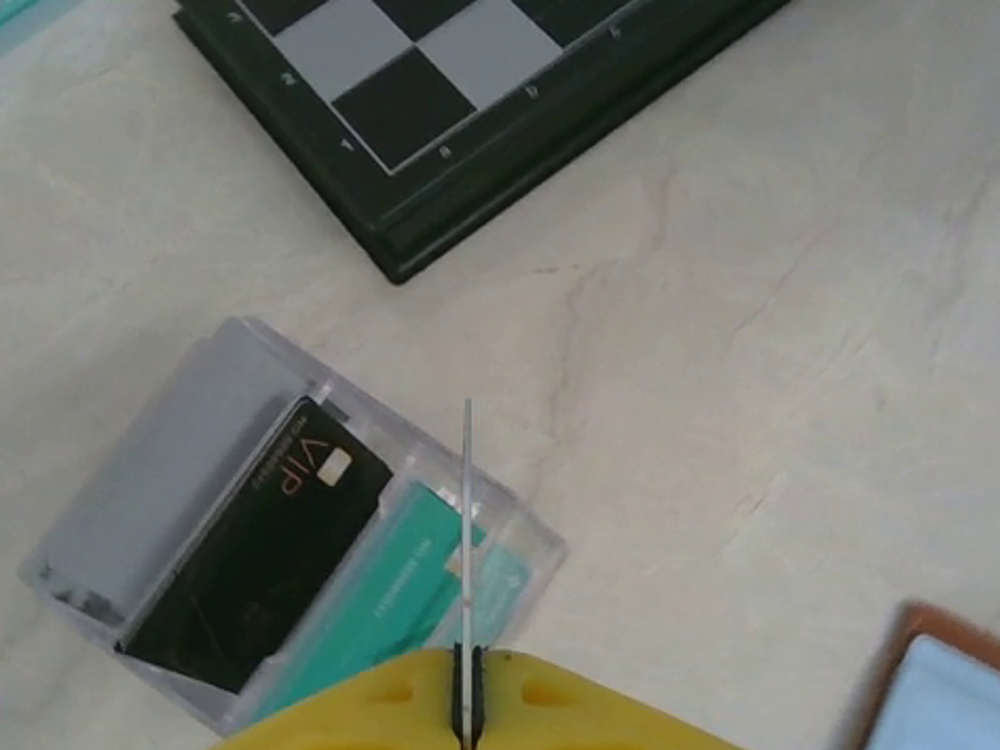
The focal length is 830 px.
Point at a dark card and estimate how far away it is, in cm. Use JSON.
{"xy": [305, 495], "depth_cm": 25.1}
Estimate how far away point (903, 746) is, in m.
0.247
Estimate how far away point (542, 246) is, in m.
0.325
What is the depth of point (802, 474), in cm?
28.7
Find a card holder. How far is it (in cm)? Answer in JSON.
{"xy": [250, 552], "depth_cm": 24.1}
